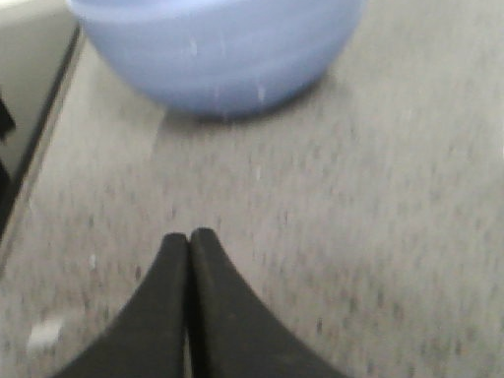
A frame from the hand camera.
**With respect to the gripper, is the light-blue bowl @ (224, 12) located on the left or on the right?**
right

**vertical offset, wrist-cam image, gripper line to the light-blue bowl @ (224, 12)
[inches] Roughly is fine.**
2in up

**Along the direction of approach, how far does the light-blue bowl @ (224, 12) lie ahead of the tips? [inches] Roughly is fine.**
about 3in

